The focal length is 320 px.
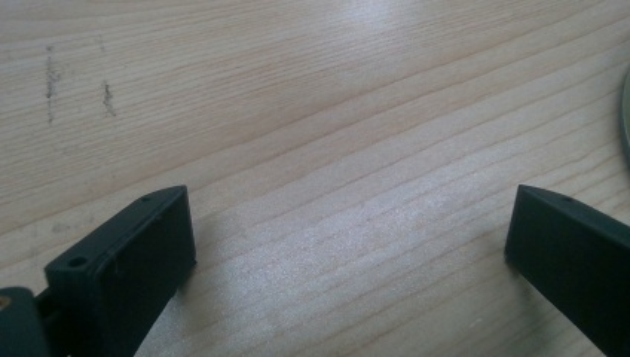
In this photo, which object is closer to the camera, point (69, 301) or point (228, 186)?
point (69, 301)

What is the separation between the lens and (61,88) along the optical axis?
12.6cm

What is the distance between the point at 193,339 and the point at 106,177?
62 millimetres

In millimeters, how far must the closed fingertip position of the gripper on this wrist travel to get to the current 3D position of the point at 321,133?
25

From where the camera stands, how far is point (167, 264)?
0.242ft

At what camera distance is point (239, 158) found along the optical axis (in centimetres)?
11.3

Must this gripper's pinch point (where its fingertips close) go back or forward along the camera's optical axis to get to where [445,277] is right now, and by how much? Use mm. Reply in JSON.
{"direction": "back", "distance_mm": 18}

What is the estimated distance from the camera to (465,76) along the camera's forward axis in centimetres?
12.8

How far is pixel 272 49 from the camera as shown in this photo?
0.14m

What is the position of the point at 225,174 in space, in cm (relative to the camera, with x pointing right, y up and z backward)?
(-3.1, 0.1, -11.0)

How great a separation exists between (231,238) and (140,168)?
4.2cm

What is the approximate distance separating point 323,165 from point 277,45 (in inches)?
2.37

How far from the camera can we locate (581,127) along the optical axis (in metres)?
0.12

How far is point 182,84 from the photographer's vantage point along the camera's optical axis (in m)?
0.13

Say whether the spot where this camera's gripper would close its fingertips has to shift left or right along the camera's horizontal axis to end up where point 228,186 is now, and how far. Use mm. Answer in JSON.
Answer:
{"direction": "left", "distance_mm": 39}

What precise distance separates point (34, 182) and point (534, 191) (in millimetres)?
152

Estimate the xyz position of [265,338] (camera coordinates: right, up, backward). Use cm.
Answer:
(-1.4, -4.4, -8.9)

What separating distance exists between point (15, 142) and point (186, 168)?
0.213ft

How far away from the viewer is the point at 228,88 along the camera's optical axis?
0.13 metres

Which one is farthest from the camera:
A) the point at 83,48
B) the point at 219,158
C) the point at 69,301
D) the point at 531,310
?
the point at 83,48

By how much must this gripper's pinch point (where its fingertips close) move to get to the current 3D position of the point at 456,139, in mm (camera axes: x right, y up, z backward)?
(42, 22, -2)

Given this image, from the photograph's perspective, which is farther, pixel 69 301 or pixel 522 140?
pixel 522 140

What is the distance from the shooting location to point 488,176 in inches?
4.32

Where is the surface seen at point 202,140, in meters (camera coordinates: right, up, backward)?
(-0.040, 0.014, -0.116)

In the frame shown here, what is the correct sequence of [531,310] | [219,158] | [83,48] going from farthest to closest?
[83,48] → [219,158] → [531,310]

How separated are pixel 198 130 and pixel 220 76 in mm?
26

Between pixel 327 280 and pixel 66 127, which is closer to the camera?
pixel 327 280
